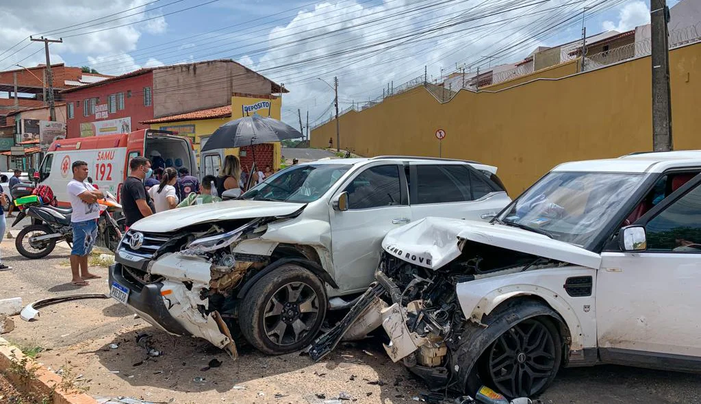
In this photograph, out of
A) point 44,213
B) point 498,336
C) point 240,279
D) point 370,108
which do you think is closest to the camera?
point 498,336

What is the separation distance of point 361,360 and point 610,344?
6.41 feet

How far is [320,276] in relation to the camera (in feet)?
15.2

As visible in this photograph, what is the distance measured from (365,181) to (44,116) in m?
52.5

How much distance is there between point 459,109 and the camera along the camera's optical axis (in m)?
21.8

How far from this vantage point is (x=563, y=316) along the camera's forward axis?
11.6ft

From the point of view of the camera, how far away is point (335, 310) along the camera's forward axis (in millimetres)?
4961

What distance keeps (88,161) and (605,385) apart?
1242cm

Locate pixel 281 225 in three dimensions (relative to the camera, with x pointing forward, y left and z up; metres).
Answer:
(4.47, 0.61, -0.21)

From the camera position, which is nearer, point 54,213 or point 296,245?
point 296,245

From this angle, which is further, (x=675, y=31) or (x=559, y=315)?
(x=675, y=31)

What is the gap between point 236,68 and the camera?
33.1 m

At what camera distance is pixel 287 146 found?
70000 millimetres

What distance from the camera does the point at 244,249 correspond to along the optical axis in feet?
14.0

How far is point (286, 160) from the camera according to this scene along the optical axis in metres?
37.2

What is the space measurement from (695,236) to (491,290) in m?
1.54

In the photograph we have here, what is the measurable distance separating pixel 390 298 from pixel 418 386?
2.81 feet

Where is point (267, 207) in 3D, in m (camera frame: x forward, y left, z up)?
(4.64, 0.77, -0.05)

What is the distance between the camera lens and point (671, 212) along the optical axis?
3.64 m

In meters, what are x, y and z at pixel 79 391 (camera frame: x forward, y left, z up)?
(3.52, 1.89, -1.32)

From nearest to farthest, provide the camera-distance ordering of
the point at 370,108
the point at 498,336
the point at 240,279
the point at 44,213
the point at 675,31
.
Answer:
1. the point at 498,336
2. the point at 240,279
3. the point at 44,213
4. the point at 675,31
5. the point at 370,108

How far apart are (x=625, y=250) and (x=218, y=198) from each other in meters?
4.52
